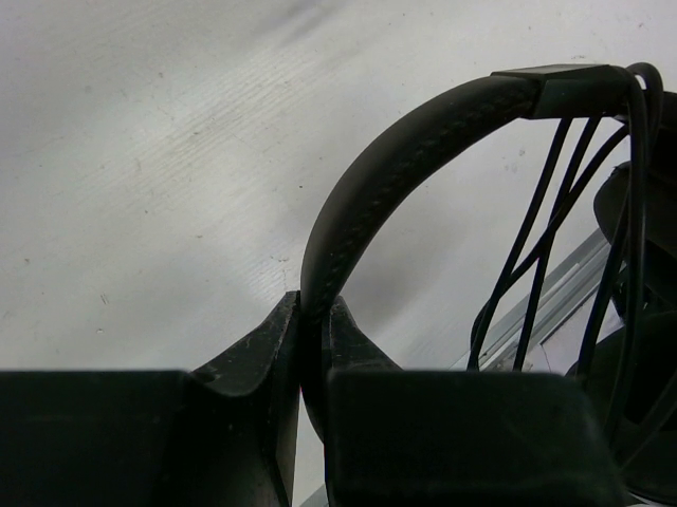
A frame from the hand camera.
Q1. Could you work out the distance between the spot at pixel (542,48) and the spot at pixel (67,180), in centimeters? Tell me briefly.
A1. From the spot at pixel (542,48) to the spot at pixel (67,180) it is 36.7 centimeters.

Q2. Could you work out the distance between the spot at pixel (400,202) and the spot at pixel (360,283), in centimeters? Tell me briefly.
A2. From the spot at pixel (400,202) to the spot at pixel (360,283) it is 20.0 centimeters.

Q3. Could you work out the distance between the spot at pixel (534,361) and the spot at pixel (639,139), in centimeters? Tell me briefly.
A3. From the spot at pixel (534,361) to the spot at pixel (639,139) it is 30.4 centimeters.

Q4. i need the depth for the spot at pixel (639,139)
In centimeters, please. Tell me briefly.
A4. The estimated depth of the spot at pixel (639,139) from the camera is 10.4 centimeters.

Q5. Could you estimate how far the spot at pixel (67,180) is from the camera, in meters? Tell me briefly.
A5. The z-distance from the camera to the spot at pixel (67,180) is 0.235 meters.

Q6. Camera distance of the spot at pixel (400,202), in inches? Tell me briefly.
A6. The spot at pixel (400,202) lies at roughly 4.2 inches from the camera.

